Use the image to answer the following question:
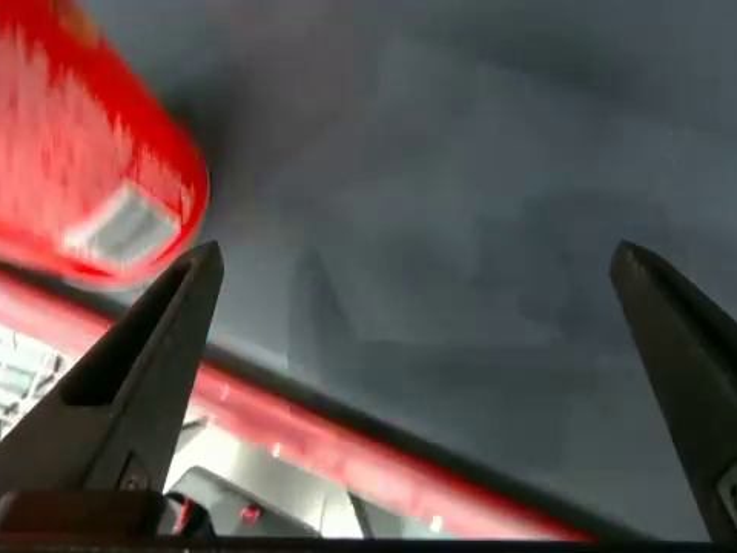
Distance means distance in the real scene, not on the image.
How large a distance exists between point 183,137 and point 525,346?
13.2 centimetres

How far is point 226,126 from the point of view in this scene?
0.191 m

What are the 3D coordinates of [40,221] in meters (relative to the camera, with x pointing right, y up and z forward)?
(-0.081, 0.013, 0.125)

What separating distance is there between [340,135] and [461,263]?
65 millimetres

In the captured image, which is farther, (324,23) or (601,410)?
(324,23)

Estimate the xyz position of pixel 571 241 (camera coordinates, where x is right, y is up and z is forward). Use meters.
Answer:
(0.069, 0.012, 0.172)

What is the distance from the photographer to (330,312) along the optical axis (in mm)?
168

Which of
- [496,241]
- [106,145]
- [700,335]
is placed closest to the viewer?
[700,335]

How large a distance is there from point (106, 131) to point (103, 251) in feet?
0.122

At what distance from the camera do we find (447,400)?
0.522 ft

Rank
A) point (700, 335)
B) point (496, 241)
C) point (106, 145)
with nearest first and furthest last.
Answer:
point (700, 335) < point (106, 145) < point (496, 241)

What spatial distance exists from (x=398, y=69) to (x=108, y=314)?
0.459 feet

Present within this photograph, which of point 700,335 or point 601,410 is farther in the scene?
point 601,410

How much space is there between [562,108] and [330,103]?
3.37 inches

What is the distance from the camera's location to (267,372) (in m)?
0.169

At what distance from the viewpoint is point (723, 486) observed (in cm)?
8.1

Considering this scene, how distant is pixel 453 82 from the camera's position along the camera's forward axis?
0.189 meters

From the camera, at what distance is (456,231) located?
17.4 centimetres

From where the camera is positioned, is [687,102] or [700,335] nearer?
[700,335]

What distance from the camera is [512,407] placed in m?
0.158

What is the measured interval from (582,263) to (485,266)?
0.033 m

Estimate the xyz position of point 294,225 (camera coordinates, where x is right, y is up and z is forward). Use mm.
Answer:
(-26, 18, 177)

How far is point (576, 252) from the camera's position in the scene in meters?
0.170
